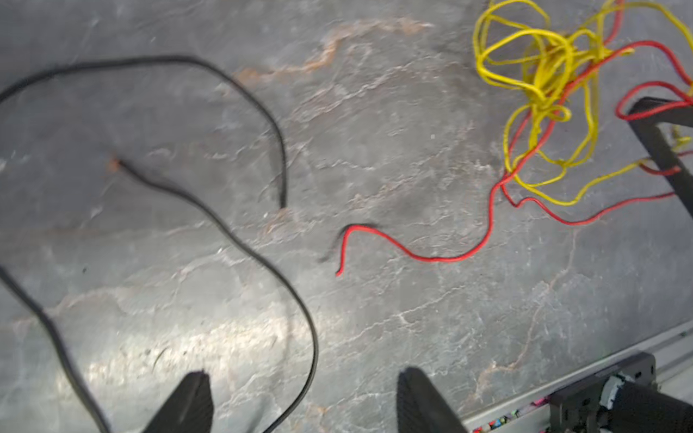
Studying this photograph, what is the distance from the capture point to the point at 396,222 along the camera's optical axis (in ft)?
0.93

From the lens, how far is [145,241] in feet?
0.61

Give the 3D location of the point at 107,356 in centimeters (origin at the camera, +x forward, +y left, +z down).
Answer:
(18.2, 12.5, 6.8)

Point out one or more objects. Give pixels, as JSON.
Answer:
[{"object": "loose black cable", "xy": [164, 60]}]

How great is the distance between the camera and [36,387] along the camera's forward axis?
6.51 inches

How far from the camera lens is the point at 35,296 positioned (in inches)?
6.37

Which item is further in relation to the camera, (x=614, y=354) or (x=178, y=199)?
(x=614, y=354)

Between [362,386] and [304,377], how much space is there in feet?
0.16

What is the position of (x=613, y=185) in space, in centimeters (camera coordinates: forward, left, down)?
(45.5, -29.4, -3.5)

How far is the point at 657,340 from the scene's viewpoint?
0.53m

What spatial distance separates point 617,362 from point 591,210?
174 mm

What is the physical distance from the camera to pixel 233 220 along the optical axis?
213 millimetres

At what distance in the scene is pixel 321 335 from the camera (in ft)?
0.83

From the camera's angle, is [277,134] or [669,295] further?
[669,295]

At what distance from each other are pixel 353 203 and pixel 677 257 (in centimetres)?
52.4

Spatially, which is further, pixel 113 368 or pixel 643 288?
pixel 643 288

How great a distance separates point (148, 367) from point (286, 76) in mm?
177

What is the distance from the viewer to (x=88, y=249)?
17.2 centimetres
